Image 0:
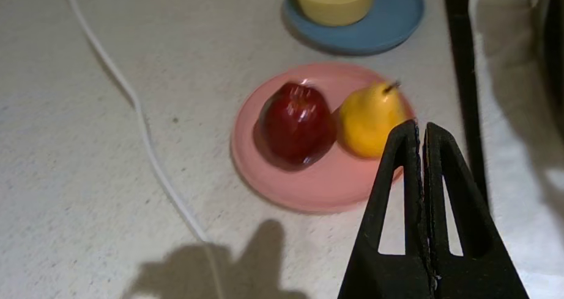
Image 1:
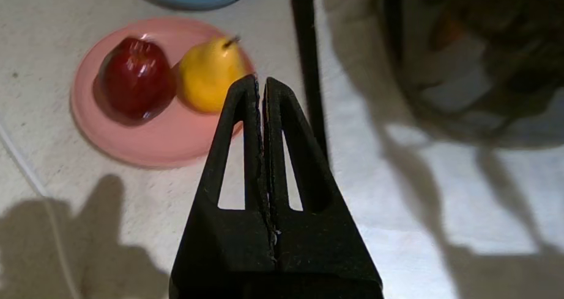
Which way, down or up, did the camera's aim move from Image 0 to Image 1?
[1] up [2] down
2
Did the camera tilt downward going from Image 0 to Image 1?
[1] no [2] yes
2
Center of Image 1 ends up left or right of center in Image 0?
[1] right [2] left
1
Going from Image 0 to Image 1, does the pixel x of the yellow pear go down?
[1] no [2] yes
2
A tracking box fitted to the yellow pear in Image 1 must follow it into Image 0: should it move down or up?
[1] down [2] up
1
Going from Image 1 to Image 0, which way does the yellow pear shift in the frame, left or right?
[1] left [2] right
2
